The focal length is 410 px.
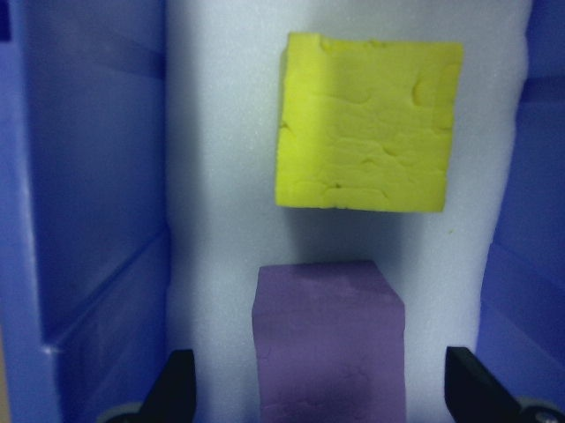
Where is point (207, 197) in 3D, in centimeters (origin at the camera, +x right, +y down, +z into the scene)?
(-3.9, -0.7, 20.2)

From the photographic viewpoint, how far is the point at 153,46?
0.560ft

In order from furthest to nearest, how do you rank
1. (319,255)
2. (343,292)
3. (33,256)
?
(319,255) > (343,292) > (33,256)

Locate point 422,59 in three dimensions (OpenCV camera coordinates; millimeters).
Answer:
(43, -49, 130)

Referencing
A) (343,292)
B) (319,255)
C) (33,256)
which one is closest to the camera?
(33,256)

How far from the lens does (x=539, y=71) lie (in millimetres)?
180

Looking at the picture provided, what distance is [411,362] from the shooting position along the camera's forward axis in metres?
0.229

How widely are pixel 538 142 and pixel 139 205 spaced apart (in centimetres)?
17.4

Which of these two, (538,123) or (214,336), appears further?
(214,336)

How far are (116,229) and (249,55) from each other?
3.87 inches

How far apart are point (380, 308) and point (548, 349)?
0.243 feet

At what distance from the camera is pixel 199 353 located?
22.2 cm

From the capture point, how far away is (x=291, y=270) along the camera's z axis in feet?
0.665

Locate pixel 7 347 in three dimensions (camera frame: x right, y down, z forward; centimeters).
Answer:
(-7.5, 3.7, 10.9)

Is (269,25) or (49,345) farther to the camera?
(269,25)

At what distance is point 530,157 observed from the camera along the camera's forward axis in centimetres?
18.4

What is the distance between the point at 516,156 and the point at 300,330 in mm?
132

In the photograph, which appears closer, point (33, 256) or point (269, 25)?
point (33, 256)

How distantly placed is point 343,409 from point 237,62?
6.18 inches

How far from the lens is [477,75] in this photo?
191mm

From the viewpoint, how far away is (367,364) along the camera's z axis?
0.160 m

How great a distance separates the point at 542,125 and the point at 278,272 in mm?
135

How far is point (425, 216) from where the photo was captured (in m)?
0.209
